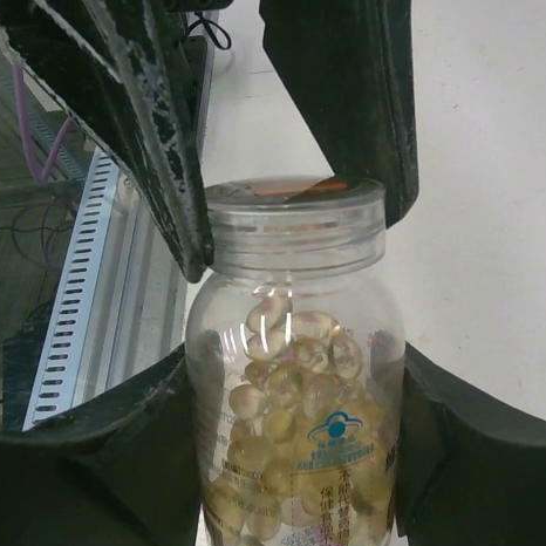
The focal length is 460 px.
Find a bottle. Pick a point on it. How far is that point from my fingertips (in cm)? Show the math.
Where the fingertips would meet: at (298, 338), depth ≈ 14.9 cm
Bottle: at (297, 342), depth ≈ 8.6 cm
Ahead = object depth − fingertip depth = 8.6 − 14.9 = -6.3 cm
Right of the fingertips ≈ 0.0 cm
Down from the fingertips ≈ -0.7 cm
Straight-line distance = √(ahead² + right² + down²) = √((-6.3)² + 0.0² + (-0.7)²) = 6.3 cm
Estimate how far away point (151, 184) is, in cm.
8.9
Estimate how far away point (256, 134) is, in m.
0.490
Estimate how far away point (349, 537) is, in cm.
10.1
